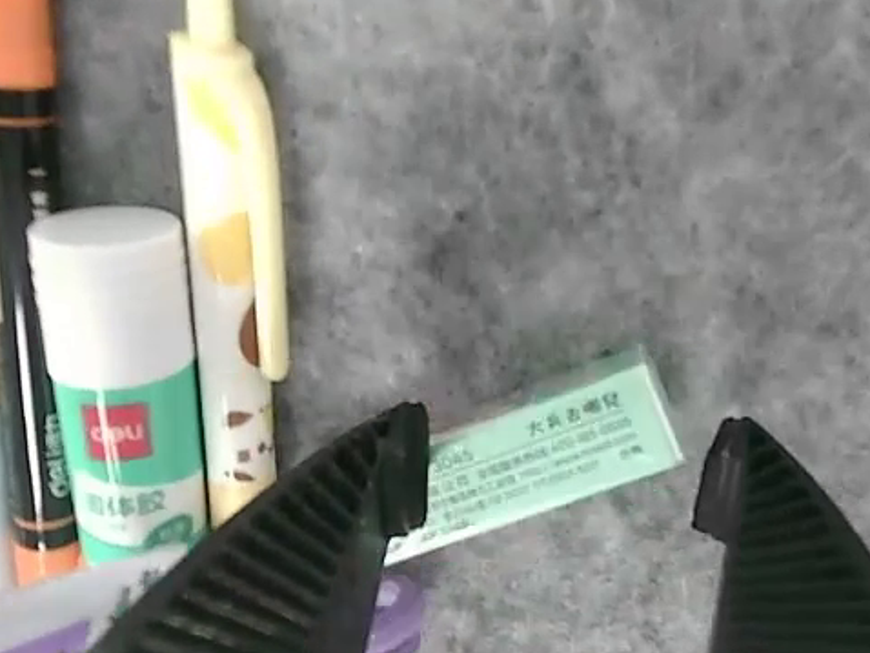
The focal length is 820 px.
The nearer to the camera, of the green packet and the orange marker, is the orange marker.
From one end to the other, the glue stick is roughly 5.1 cm.
